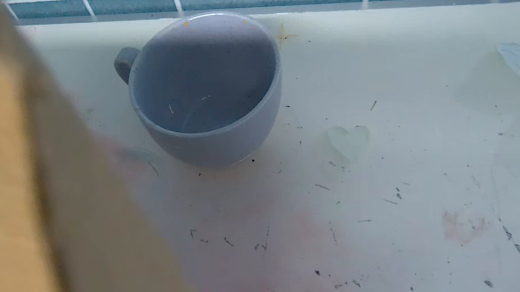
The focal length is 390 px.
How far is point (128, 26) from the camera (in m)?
0.485
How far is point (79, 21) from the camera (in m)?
0.536
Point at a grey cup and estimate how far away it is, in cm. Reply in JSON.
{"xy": [202, 78], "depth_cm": 36.7}
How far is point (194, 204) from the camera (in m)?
0.337
